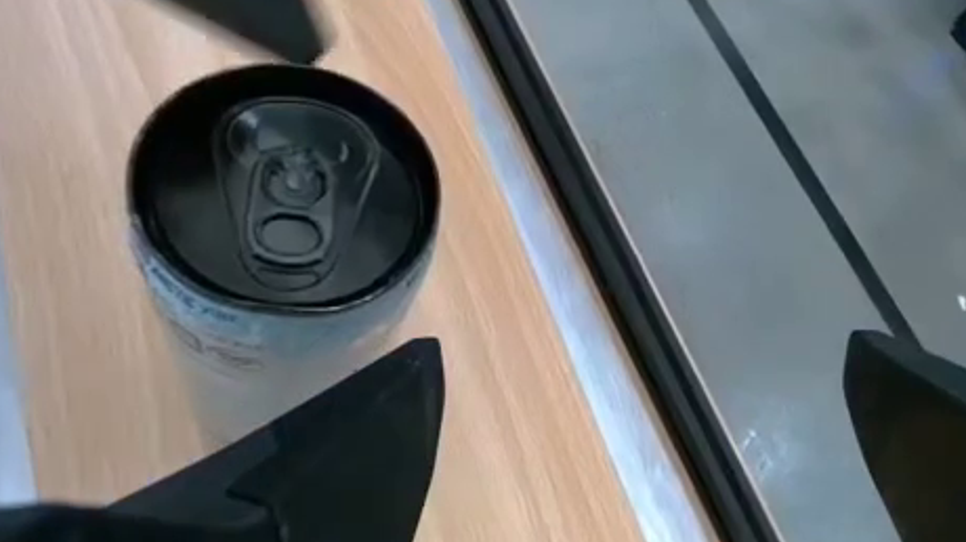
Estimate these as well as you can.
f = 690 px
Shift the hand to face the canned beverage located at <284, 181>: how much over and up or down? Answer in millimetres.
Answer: 64 to the left, 25 up
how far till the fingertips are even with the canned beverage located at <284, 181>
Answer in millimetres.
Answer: 27
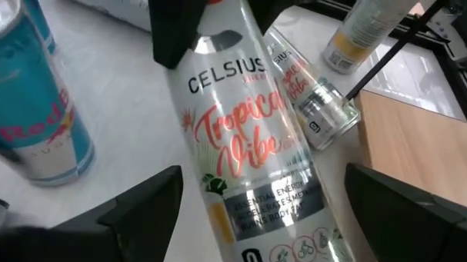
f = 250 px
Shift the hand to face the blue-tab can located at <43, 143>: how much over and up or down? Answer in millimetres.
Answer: 125 to the left, 2 up
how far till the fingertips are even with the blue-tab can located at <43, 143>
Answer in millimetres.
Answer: 38
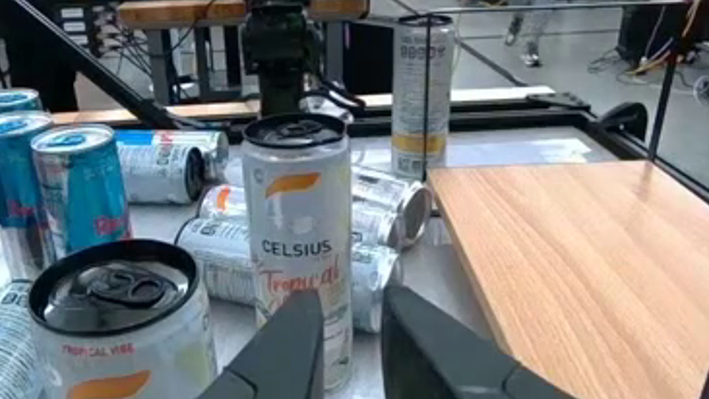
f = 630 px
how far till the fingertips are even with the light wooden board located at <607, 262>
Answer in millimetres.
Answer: 273
